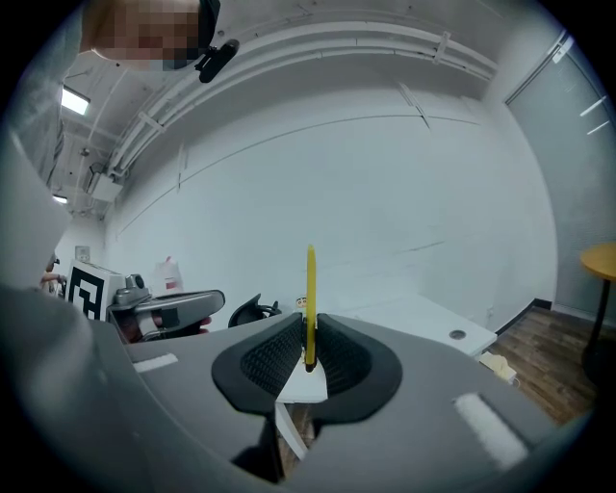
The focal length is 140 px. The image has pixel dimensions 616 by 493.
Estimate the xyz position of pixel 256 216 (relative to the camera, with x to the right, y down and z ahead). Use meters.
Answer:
(-0.388, -0.193, 1.021)

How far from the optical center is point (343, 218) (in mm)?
921

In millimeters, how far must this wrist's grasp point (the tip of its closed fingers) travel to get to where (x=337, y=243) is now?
832

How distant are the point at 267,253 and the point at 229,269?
0.352 metres

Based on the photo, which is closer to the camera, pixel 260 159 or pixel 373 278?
pixel 373 278

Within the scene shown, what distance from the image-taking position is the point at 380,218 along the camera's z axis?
88.1cm

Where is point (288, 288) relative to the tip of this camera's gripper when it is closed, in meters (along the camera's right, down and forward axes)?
(-0.136, 0.257, 0.845)

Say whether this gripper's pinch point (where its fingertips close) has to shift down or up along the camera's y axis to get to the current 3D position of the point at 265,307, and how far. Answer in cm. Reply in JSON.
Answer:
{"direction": "down", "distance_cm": 27.8}

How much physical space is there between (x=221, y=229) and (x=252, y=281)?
492mm

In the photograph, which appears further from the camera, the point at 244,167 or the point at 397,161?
the point at 244,167

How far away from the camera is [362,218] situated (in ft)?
2.955

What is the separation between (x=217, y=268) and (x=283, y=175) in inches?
35.39

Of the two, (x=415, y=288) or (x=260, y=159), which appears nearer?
(x=415, y=288)

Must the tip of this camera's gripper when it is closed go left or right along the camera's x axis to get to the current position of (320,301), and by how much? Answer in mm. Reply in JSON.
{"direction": "right", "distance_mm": 82}

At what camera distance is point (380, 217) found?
34.70 inches

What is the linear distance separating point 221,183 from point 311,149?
0.803m

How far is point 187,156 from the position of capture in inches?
50.51

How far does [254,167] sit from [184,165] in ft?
3.595

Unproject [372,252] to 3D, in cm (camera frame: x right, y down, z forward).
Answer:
(39.5, 6.5, 87.7)

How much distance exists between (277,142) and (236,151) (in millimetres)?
403

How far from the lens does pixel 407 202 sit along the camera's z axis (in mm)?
855

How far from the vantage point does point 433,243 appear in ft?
2.653

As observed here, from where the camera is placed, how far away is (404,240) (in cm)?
84.6

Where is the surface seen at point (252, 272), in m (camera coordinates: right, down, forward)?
(-0.412, 0.221, 1.002)

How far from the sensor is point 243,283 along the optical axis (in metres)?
1.010
